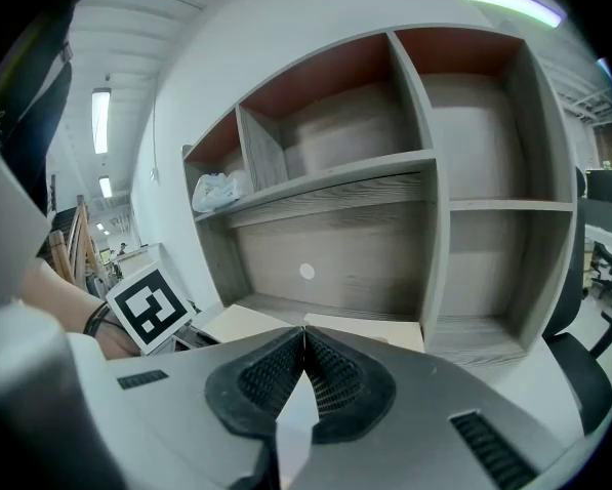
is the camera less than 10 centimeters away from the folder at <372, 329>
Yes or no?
No.
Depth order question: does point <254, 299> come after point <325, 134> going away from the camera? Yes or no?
Yes.
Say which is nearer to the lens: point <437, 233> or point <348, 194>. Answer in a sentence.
Of point <437, 233> and point <348, 194>, the one in front from the camera's view is point <437, 233>.
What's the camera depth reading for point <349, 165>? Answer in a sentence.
The z-distance from the camera to point <349, 165> is 19.5 centimeters.
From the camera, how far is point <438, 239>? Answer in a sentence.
The estimated depth of point <438, 239> from the camera is 17.5 centimeters.
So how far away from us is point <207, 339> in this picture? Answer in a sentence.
From where the picture was taken, point <207, 339> is about 16.9 centimeters away.
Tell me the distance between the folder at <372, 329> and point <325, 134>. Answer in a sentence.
Measured in 3D, the distance from the folder at <372, 329> to point <325, 134> is 42.3 centimeters.
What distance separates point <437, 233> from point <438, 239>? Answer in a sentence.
Measured in 3D, the distance from point <437, 233> to point <438, 239> is 0.9 centimeters.
